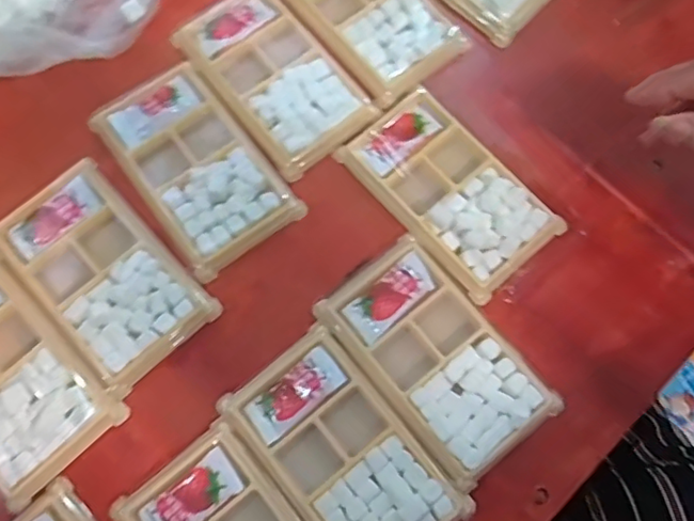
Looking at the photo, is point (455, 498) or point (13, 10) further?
point (13, 10)

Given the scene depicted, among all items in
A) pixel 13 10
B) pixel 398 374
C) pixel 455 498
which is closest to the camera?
pixel 455 498

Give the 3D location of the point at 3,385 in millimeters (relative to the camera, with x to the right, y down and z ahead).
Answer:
(-198, 72, 355)

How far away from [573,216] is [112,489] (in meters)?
0.327

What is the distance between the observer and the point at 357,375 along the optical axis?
366mm

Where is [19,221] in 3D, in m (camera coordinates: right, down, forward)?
(-0.207, -0.025, 0.388)

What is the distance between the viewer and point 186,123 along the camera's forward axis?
1.335 feet

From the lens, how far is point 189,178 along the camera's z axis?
0.392 meters

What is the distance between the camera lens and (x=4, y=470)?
344 mm

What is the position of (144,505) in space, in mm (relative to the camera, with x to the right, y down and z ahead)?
(-113, 137, 344)

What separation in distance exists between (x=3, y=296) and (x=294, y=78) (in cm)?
22.9

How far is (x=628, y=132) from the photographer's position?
0.426 m

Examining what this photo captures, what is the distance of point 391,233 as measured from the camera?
0.399m

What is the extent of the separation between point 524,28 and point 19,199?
365 millimetres

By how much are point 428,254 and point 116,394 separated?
0.678 ft

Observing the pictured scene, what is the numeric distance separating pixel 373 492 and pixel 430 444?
43mm

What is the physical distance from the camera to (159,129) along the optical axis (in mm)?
403

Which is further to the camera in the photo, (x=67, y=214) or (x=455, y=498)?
(x=67, y=214)

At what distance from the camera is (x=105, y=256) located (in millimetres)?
382

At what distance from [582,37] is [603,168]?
0.337 feet

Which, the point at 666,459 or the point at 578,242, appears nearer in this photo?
the point at 578,242

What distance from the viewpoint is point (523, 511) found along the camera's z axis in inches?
13.81

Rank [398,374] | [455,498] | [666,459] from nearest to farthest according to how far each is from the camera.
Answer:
1. [455,498]
2. [398,374]
3. [666,459]
